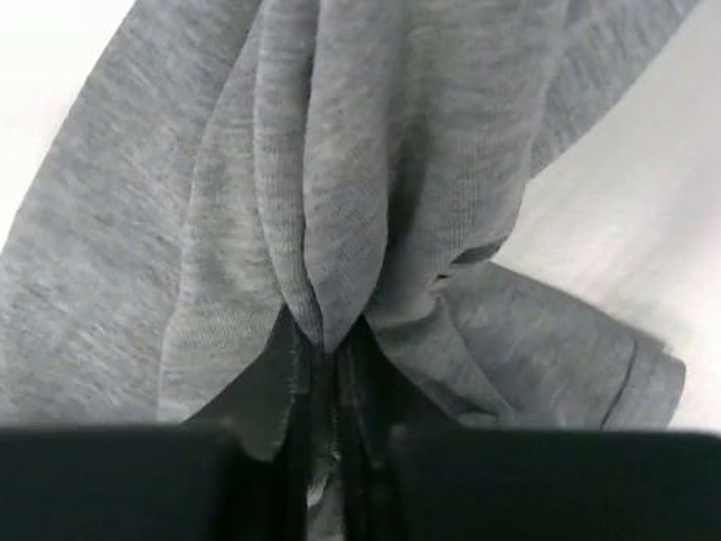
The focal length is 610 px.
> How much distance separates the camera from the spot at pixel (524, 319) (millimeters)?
Approx. 152 mm
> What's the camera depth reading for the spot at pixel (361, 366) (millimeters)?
Approx. 104 mm
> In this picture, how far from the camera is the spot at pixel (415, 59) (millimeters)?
Approx. 115 mm
